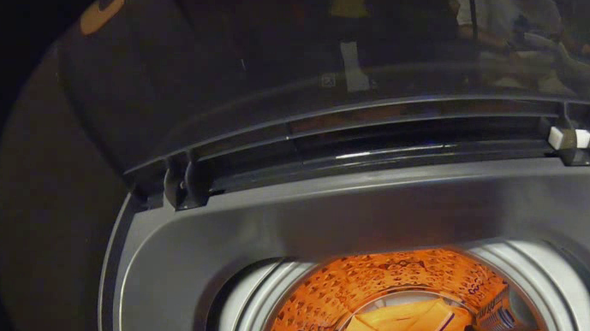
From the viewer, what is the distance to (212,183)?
0.167 metres

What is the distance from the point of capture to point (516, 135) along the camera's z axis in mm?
110

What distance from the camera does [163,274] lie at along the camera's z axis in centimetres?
15.6

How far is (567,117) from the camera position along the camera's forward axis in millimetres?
90

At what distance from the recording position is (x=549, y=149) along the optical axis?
0.315 ft
